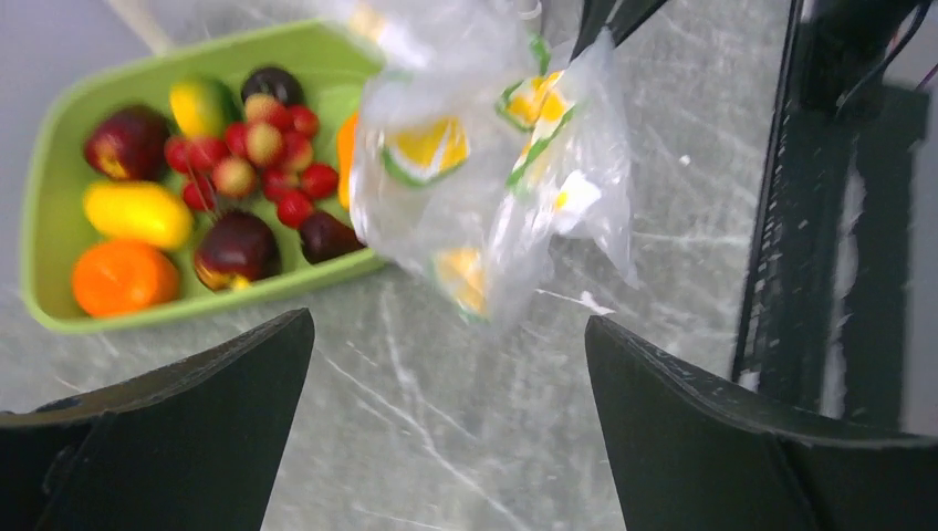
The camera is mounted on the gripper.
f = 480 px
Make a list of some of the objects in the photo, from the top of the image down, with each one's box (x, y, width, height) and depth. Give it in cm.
green tray: [20, 21, 364, 312], 52.5 cm
dark purple fruit: [240, 65, 65, 41], 48.1 cm
dark red apple: [83, 104, 87, 76], 46.9 cm
dark red apple: [194, 210, 88, 81], 41.2 cm
dark purple fruit: [298, 210, 67, 54], 43.1 cm
orange fruit: [72, 239, 108, 78], 42.3 cm

